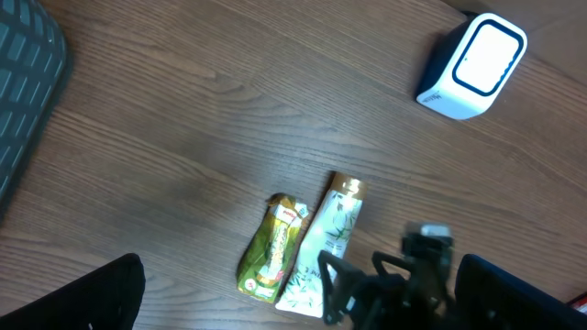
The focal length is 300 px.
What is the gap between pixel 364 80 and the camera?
0.442 meters

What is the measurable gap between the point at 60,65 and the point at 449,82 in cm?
47.5

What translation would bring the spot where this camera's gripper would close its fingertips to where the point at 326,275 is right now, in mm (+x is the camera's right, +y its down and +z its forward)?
(37, 92, 247)

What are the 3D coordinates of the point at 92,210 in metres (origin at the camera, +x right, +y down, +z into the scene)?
(-0.262, 0.057, 0.380)

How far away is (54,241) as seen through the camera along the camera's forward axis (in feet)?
1.226

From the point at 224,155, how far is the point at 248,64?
0.425 feet

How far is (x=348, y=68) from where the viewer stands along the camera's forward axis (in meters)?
0.437

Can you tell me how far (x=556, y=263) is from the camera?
0.520 metres

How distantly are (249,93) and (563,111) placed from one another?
1.769 feet

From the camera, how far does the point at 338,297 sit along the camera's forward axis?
30.0 centimetres

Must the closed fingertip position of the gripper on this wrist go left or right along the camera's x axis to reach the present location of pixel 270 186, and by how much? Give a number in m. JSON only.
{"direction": "left", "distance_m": 0.035}

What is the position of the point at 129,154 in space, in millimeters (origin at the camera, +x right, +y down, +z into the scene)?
(-216, -15, 386)

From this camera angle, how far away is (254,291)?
0.381 meters

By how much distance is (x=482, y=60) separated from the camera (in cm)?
39.3

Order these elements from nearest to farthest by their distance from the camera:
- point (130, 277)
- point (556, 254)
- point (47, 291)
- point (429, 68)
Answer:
1. point (130, 277)
2. point (47, 291)
3. point (429, 68)
4. point (556, 254)

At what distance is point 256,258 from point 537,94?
0.533 meters

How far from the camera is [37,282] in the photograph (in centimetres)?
37.2

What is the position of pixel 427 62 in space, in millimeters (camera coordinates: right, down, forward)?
(206, -161, 461)

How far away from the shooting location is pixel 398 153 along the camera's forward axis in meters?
0.456

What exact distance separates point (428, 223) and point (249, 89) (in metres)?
0.342

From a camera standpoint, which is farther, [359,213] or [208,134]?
[359,213]

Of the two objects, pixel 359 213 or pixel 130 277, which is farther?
pixel 359 213

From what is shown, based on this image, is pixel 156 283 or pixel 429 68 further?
pixel 429 68

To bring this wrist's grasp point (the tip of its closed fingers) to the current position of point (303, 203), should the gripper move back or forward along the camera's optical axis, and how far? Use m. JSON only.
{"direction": "forward", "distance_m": 0.313}

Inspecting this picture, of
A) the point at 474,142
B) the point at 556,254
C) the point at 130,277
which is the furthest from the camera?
the point at 556,254

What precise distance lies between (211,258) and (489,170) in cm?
45.9

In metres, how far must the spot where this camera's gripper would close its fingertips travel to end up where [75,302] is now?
0.057
